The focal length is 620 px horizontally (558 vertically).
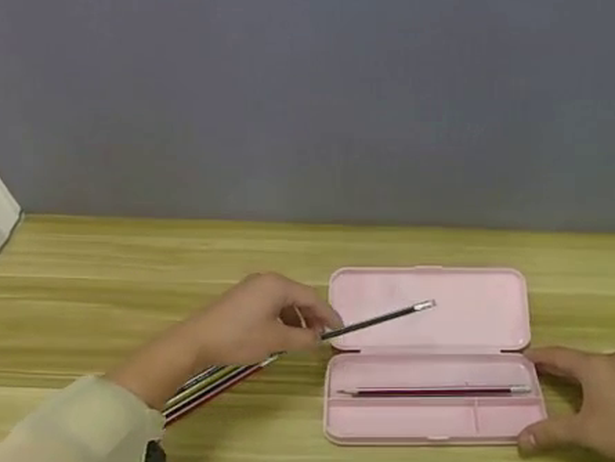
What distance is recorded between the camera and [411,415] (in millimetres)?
590

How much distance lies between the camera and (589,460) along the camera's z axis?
55.0 centimetres

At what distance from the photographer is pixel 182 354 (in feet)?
1.60

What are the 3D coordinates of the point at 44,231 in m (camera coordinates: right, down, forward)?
(-0.307, -0.003, 0.784)

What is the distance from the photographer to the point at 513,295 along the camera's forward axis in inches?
24.70

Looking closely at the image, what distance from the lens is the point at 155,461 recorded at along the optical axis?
18.59 inches

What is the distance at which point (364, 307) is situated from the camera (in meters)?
0.62

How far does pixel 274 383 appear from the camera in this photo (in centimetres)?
62.6

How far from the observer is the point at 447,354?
0.62 metres

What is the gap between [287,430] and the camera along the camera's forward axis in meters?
0.59

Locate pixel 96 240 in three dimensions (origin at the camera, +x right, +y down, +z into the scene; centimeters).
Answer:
(-24.0, 1.0, 76.0)

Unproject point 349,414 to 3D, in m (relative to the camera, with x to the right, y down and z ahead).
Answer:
(0.040, 0.183, 0.596)
